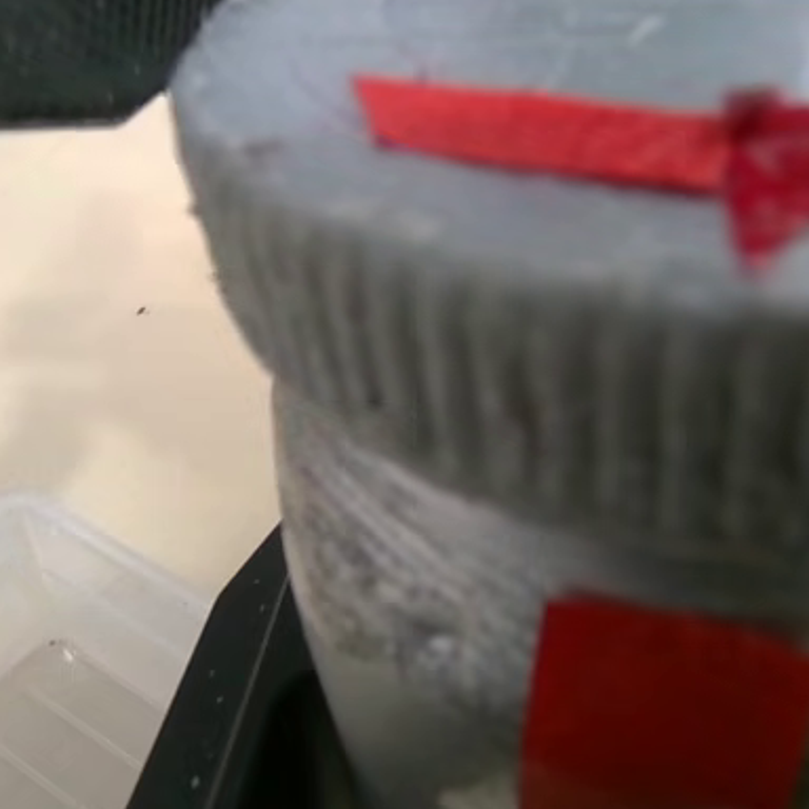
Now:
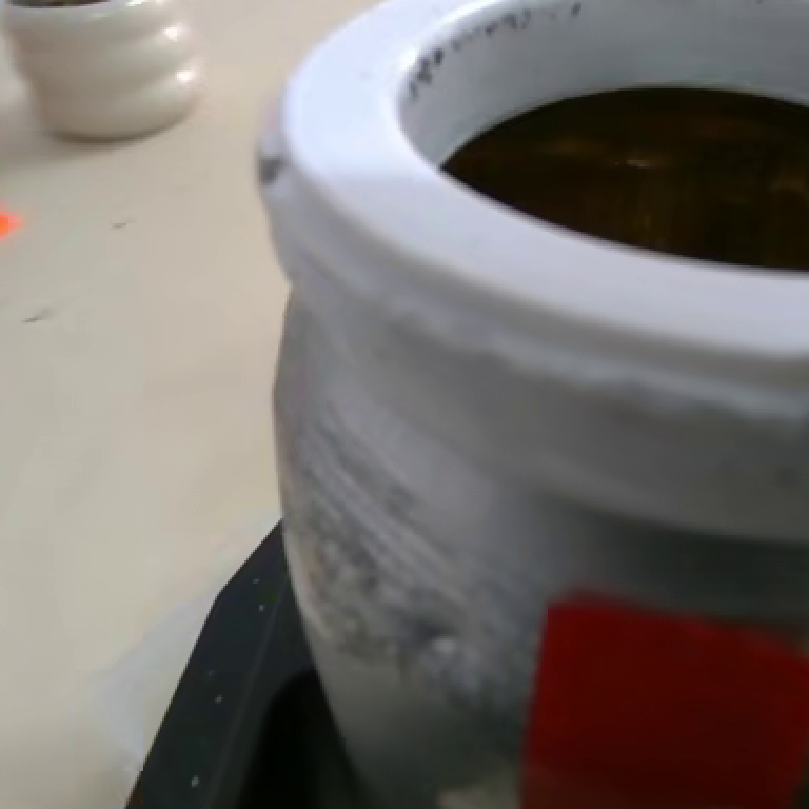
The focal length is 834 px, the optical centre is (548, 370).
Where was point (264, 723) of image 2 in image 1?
on the gripper
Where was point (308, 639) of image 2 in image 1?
on the gripper
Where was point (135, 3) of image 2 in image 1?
out of view
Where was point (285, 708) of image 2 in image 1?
on the gripper
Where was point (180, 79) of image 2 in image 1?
out of view
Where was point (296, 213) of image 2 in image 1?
moved
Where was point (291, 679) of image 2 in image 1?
on the gripper
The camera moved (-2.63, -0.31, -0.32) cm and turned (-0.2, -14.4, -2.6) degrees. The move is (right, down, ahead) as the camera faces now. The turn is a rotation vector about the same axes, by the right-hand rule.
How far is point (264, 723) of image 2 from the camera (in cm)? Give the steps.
Same point in image 1: it moves with the camera, so can't triangulate
Depth by eye ≈ 6.2 cm
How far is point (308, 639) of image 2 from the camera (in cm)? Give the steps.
Same point in image 1: it moves with the camera, so can't triangulate
Depth by eye ≈ 6.6 cm
